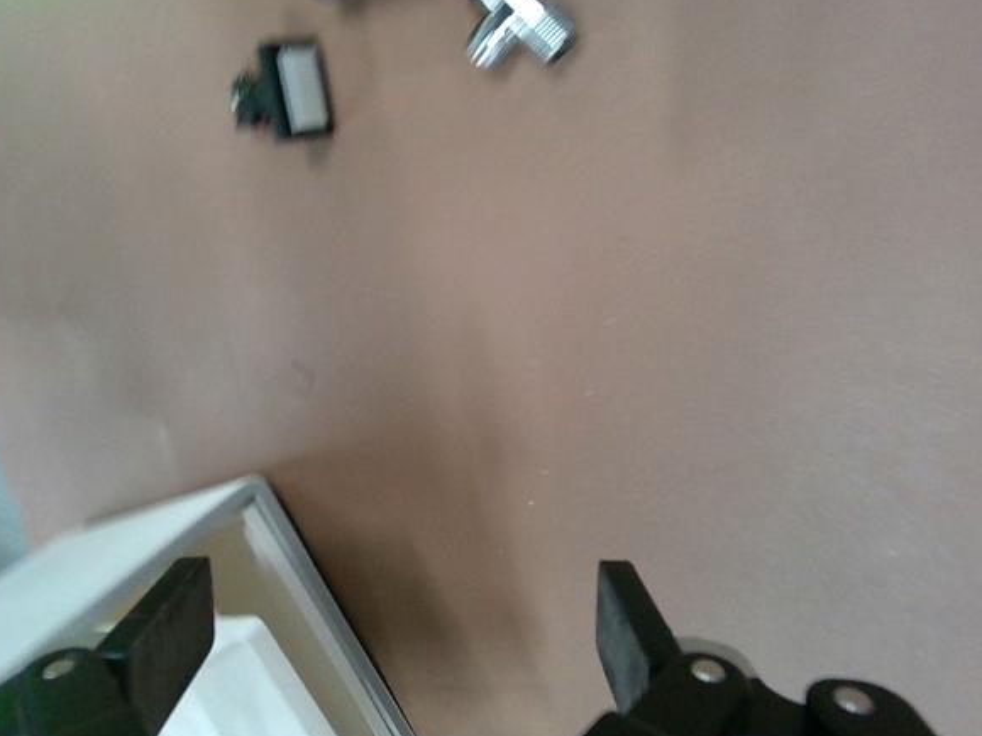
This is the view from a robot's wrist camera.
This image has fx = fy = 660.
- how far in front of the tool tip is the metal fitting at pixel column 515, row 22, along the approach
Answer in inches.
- roughly 5.2 inches
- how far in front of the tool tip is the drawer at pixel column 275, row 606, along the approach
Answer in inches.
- roughly 13.6 inches
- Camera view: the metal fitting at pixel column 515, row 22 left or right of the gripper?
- right
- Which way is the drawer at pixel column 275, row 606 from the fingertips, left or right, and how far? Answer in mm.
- 127 millimetres left
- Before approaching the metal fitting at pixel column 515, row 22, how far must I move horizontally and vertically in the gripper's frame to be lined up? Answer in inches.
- 1.6 inches right, 7.5 inches up
